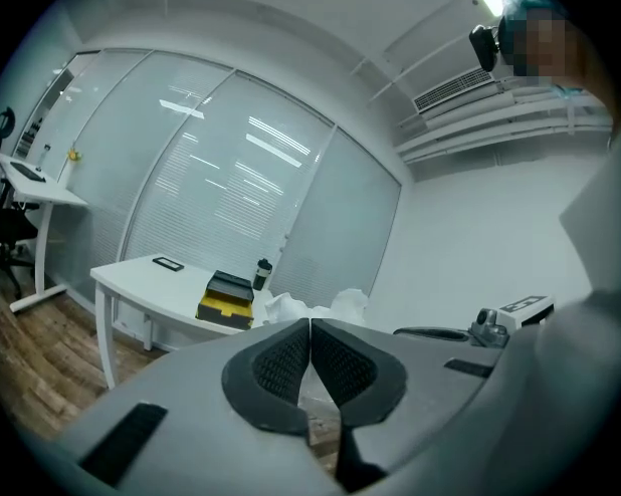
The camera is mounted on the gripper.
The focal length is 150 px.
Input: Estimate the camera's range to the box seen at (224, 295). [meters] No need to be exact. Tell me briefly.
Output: About 0.6 m.
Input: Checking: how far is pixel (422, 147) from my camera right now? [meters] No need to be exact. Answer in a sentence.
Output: Its depth is about 1.4 m.
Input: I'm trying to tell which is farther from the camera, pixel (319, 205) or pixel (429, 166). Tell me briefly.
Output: Pixel (429, 166), I'd say.
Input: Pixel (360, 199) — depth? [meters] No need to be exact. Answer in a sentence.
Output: I'd estimate 1.4 m.
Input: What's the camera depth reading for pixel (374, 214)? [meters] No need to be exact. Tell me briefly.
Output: 1.5 m, roughly.
